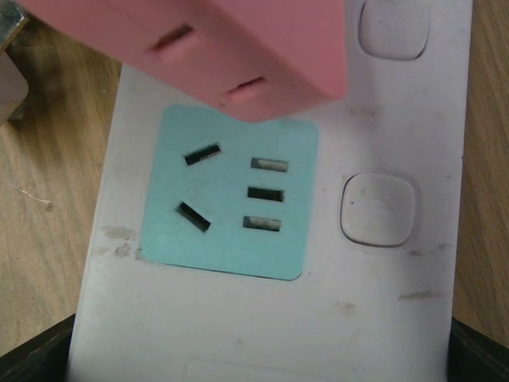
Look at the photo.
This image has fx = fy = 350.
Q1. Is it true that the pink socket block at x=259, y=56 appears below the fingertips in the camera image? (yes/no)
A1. No.

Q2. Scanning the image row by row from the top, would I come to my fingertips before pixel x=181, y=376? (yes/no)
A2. Yes.

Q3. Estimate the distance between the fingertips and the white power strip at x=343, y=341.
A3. 3 centimetres away.

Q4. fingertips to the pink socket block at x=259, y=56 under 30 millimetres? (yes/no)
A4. no

